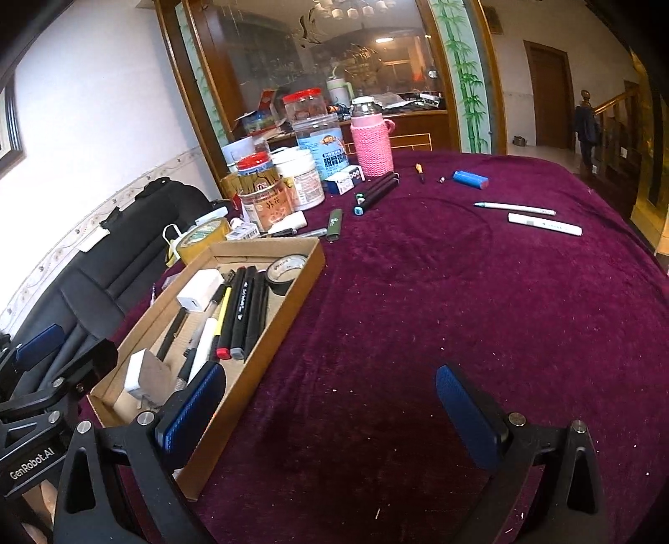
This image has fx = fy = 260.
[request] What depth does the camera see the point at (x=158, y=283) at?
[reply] 41.9 cm
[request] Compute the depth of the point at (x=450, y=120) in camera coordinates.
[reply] 91.5 cm
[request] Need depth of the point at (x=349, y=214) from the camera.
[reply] 41.3 cm
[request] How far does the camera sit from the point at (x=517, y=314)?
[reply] 19.1 cm
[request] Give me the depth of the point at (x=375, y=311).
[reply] 24.3 cm
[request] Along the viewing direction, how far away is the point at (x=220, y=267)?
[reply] 38.6 cm
